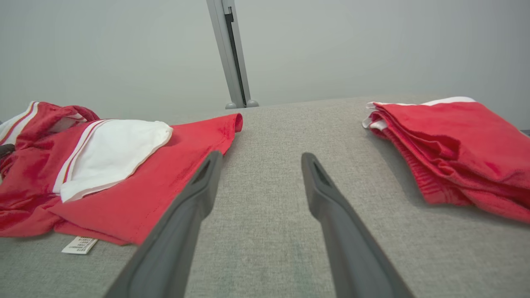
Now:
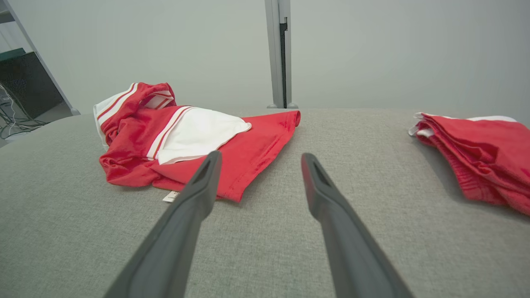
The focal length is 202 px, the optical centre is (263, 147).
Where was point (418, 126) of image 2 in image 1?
[371, 118]
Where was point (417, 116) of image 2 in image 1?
[370, 106]
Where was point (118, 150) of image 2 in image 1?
[8, 191]
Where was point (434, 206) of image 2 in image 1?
[392, 216]
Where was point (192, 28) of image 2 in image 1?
[126, 27]
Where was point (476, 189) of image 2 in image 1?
[438, 192]
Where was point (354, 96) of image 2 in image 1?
[313, 87]
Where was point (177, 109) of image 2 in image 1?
[88, 126]
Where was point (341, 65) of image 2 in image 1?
[296, 55]
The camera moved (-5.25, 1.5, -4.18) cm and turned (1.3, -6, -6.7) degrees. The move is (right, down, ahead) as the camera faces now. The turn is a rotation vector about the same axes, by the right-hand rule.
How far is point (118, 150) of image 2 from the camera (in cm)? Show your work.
Same point in image 1: (8, 191)
Lens distortion: too large to triangulate
Depth: about 25.0 cm
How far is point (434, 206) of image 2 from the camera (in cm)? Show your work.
Same point in image 1: (392, 216)
Lens distortion: too large to triangulate
Depth: about 18.7 cm
